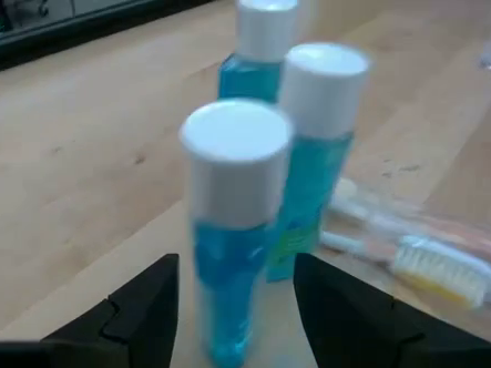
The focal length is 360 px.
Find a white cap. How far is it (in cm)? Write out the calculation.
Position in the image: (237, 132)
Edge pixels: (236, 100), (236, 227)
Apparent size = 227 - 100 = 127 px
Physical size ≈ 2.6 cm
Depth = focal length × physical size / apparent size = 360 × 2.6 / 127 = 7.4 cm
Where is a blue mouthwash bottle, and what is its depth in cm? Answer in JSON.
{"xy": [249, 71], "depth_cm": 14.4}
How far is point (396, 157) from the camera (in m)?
0.22
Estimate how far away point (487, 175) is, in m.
0.21
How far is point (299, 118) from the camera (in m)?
0.10
